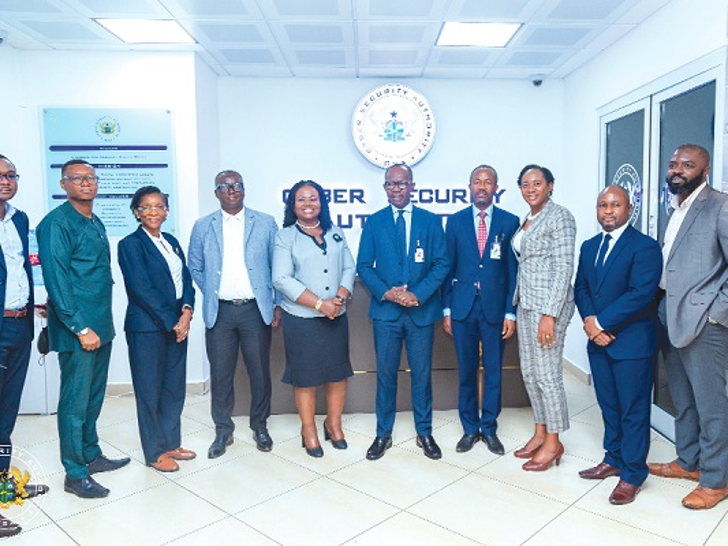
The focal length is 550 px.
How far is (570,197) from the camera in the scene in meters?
5.59

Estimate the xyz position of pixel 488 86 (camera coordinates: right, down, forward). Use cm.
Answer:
(128, -192, 568)

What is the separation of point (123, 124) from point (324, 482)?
3409 mm

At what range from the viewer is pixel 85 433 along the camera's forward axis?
324 cm

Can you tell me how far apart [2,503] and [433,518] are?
2.23 meters

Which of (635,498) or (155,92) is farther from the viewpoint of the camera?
(155,92)

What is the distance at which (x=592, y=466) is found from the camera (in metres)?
3.31

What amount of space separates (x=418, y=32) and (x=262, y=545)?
3699mm

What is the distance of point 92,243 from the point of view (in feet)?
9.60

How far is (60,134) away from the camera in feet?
15.1

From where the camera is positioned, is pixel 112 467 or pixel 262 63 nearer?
pixel 112 467

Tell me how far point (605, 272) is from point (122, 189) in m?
3.84

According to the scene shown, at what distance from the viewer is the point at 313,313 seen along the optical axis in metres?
3.34

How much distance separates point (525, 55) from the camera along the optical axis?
4.86 m

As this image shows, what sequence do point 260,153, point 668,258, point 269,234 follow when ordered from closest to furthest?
point 668,258
point 269,234
point 260,153

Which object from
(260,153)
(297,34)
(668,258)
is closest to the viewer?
(668,258)

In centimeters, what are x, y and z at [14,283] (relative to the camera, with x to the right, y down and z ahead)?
(-175, 5, 274)

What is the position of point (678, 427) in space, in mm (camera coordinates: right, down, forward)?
(1785, 881, 3158)

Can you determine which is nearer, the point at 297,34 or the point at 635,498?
the point at 635,498

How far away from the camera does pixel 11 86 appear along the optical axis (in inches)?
175

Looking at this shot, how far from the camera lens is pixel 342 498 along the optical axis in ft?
9.57

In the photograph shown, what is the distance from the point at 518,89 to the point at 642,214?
2195mm

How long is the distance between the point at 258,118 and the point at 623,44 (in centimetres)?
335
